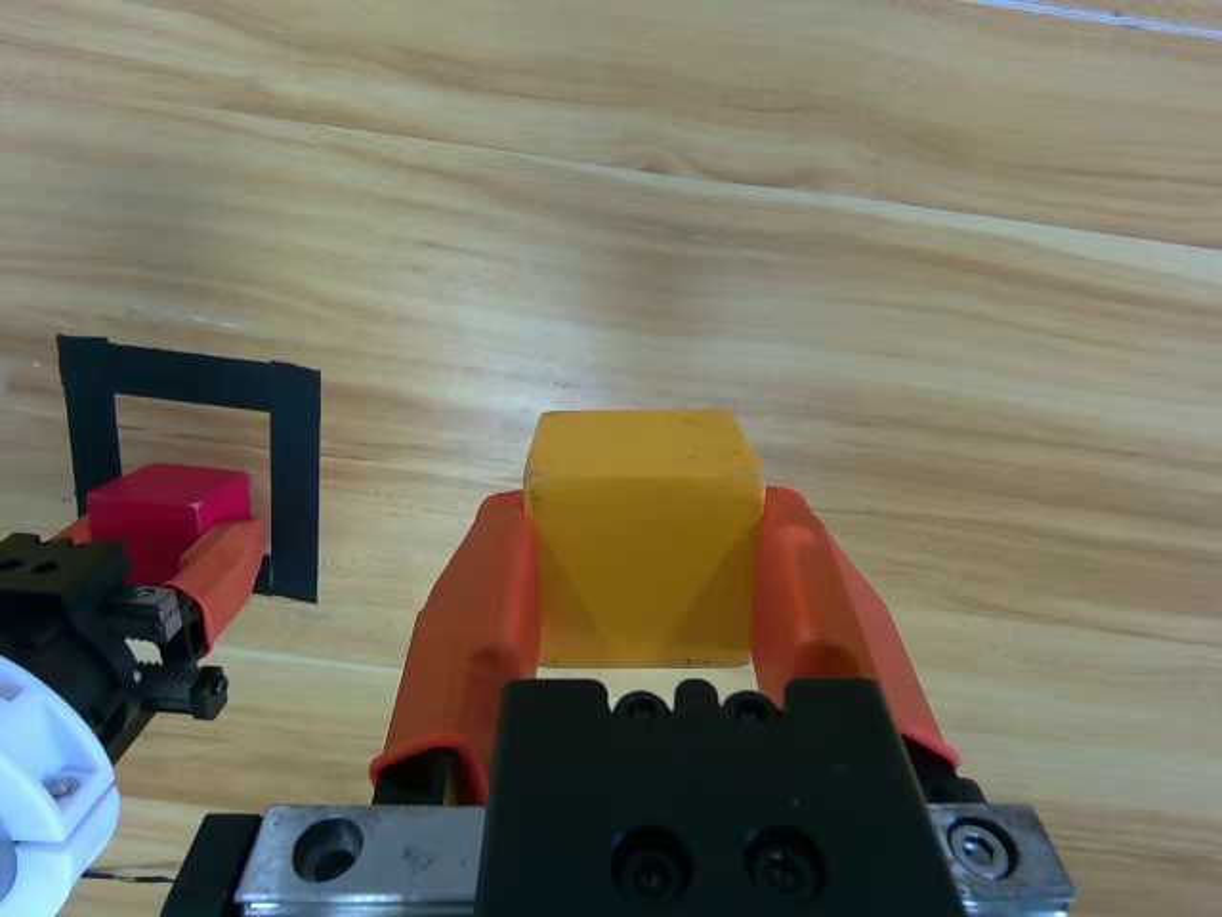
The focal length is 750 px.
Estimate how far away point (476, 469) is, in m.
0.300
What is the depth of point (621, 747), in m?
0.075
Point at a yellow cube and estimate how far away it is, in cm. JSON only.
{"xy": [642, 497], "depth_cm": 12.8}
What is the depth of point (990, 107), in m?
0.253
